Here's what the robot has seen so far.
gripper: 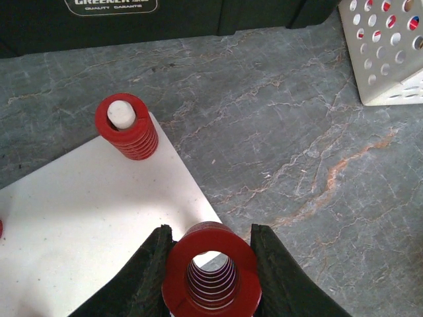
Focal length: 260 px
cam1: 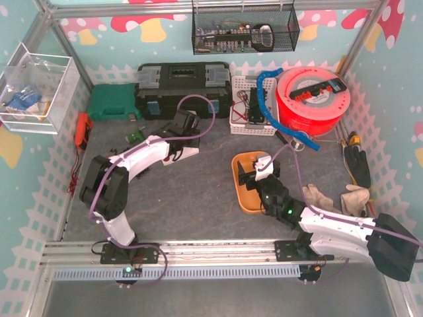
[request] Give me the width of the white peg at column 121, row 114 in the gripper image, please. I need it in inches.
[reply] 0.5 inches
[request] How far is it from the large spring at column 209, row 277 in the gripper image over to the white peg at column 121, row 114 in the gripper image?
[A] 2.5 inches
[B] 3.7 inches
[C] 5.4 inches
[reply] [B] 3.7 inches
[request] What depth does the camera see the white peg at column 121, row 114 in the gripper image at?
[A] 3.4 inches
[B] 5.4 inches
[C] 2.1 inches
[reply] [B] 5.4 inches
